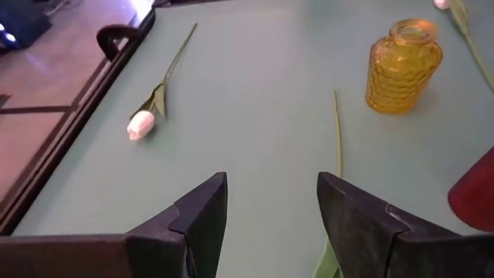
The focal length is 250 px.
What's the image-vertical offset of the red vase from the gripper's line in the wrist camera? Roughly is fine. Down: 66 millimetres
what's the forward distance to the red vase from the fingertips along the approach axis
Roughly is fine. ~96 millimetres
Lateral shift needed to align the end effector with the red vase? Roughly is fine. Right: 188 millimetres
What's the approach-axis offset to the white tulip near (141, 124) from the fingertips? Roughly is fine. ~244 millimetres
